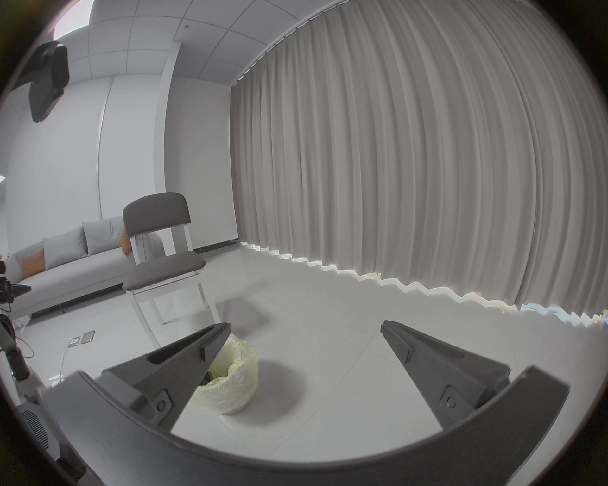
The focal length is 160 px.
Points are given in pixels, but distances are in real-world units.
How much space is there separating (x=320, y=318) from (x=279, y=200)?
1380 millimetres

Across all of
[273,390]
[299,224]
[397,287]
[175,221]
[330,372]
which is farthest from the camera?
[299,224]

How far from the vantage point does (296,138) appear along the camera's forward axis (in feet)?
5.008

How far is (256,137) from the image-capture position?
1.889 meters

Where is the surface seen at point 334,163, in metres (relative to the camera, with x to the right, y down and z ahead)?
(0.264, -0.679, 1.298)

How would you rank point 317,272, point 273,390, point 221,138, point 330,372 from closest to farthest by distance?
point 273,390
point 330,372
point 317,272
point 221,138

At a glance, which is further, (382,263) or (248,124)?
(248,124)

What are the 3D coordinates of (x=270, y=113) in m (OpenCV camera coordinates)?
(-0.410, -1.591, 1.669)

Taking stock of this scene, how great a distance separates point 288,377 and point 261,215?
1.911 metres

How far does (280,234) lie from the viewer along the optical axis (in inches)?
76.81

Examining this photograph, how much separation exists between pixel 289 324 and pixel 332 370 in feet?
1.208

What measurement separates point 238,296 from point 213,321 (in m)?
0.298

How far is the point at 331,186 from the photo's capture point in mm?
1405

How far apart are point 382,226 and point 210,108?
10.161 feet

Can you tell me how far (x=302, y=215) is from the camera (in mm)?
1720

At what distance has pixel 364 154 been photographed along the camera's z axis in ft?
3.609

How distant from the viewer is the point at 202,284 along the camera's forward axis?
672 millimetres

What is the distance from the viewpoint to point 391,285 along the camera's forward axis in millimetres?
1175

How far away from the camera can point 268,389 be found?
49.9 centimetres

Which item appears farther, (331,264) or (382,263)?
(331,264)

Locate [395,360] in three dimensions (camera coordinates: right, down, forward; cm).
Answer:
(40.3, 51.1, 56.6)

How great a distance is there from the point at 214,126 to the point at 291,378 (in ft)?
10.594

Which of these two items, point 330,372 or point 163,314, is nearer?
point 330,372
